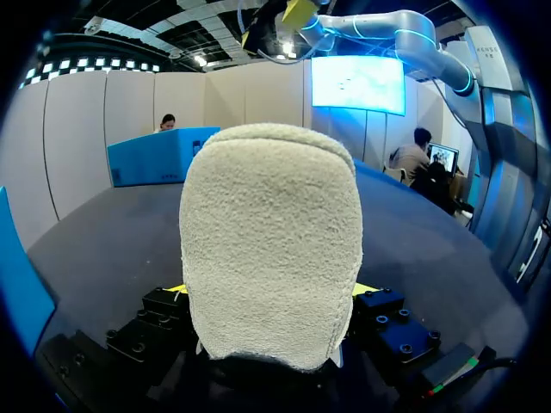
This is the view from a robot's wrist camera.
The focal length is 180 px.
**I want to know how far the shoe @ column 271, row 249 is from the camera. (Unit: mm)**
47 mm

**Report the depth value at the spot at column 226, row 91. (Unit: mm)**
2155 mm

**Taking depth into account, what's the distance between the spot at column 221, row 90 and the shoe @ column 271, row 249 (mm)?**
2861 mm

**Is the spot at column 399, row 202 or is the spot at column 127, row 169 the farther one from the camera?**
The spot at column 127, row 169

**Judging by depth only, is the spot at column 159, row 301 nearer to the viewer than the spot at column 221, row 90? True or false?**
True

**What's the distance from my viewpoint to the spot at column 145, row 96 (mm)?**
1589 mm

